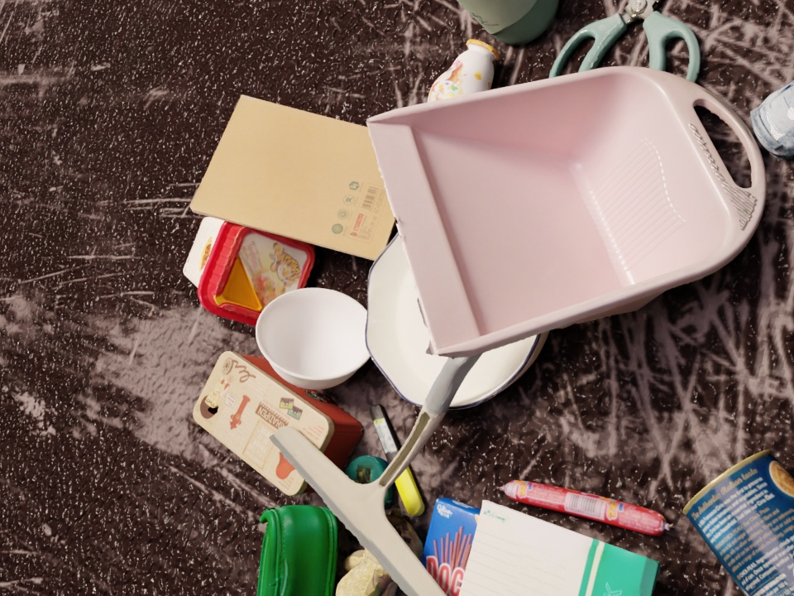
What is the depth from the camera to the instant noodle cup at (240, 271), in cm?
85.6
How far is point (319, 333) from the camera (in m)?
0.745
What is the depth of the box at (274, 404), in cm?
79.1
